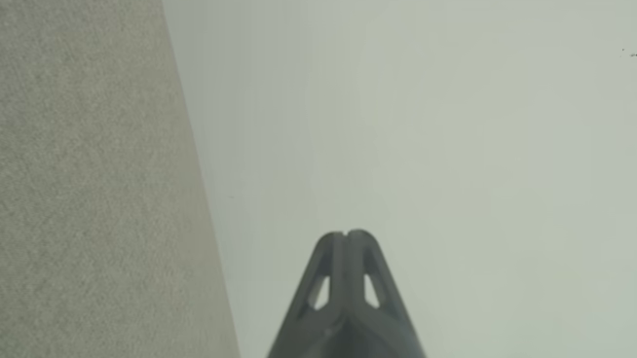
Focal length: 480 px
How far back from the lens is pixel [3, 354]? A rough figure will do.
Looks like 188 millimetres.
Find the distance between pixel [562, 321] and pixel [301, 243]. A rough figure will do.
I get 474 millimetres.
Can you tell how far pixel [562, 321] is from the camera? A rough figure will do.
I'd estimate 777 millimetres.
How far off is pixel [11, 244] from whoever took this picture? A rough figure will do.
It's 194 millimetres away.
